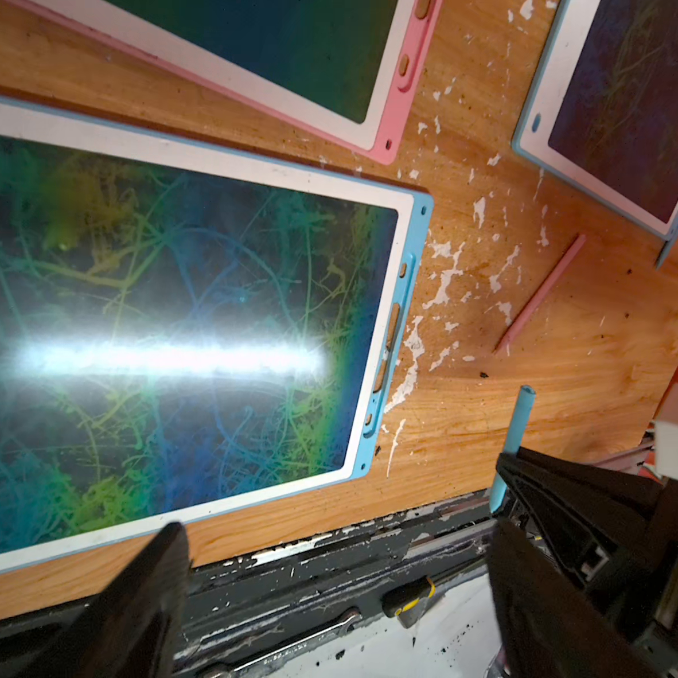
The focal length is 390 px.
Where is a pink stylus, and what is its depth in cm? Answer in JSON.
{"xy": [540, 293], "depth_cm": 31.8}
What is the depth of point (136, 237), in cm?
15.8
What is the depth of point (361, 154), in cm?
19.5
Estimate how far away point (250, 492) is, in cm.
23.6
